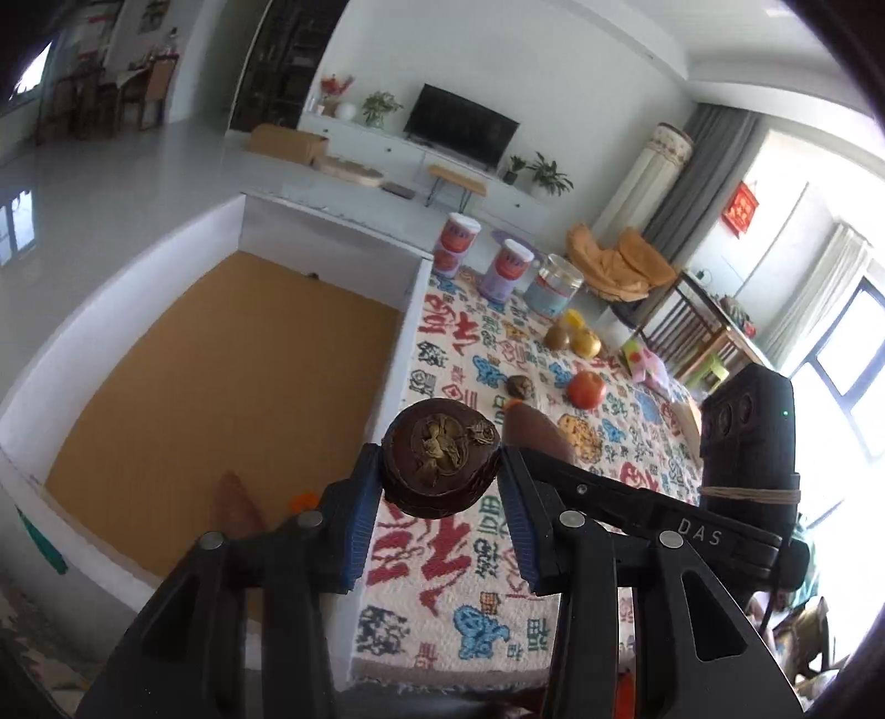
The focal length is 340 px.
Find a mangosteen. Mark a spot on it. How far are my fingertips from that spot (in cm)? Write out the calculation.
Where the fingertips would meet: pixel (438, 455), depth ≈ 13.1 cm
Mangosteen: pixel (441, 462), depth ≈ 10.9 cm
Forward = object depth - fingertip depth = 10.9 - 13.1 = -2.2 cm
Right of the fingertips ≈ 0.1 cm
Down from the fingertips ≈ -0.3 cm
Distance = √(forward² + right² + down²) = √((-2.2)² + 0.1² + (-0.3)²) = 2.2 cm
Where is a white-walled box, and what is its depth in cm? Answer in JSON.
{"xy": [412, 309], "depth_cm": 36.5}
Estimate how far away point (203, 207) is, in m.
1.43
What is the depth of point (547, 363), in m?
0.60
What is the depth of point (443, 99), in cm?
220.3
